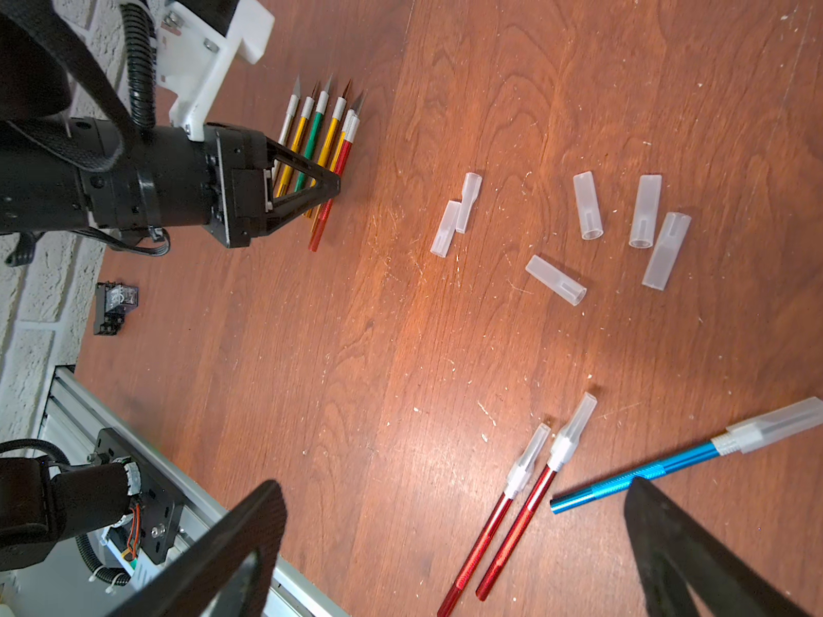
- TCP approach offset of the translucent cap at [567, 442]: 8.8 cm
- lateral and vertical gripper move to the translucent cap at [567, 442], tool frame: Right: 6.5 cm, then down: 7.4 cm
